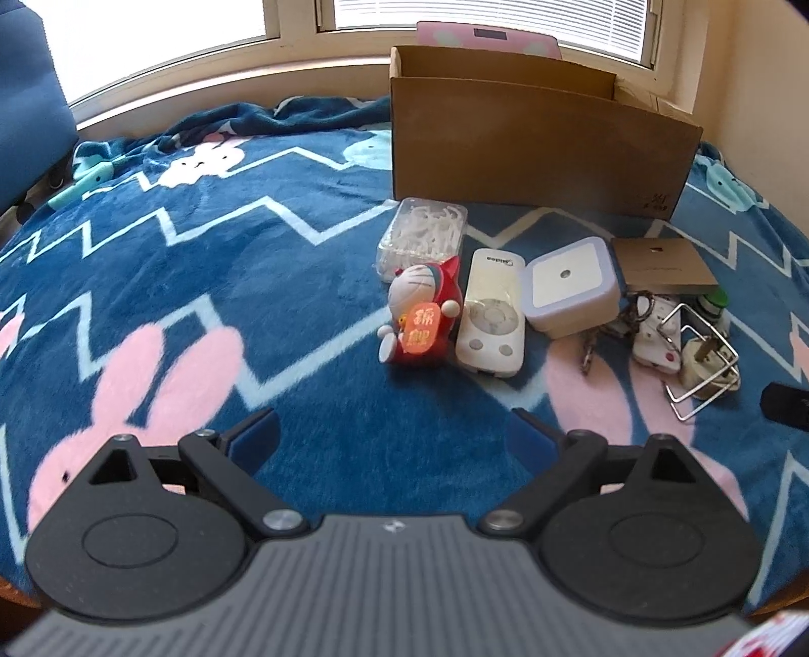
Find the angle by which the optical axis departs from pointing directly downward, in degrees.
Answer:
42
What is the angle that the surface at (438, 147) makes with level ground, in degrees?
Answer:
86
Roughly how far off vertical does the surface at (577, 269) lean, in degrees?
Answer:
52
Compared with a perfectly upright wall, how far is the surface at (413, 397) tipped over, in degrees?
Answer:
90
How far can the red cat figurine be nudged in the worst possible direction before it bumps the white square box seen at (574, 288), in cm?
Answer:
4
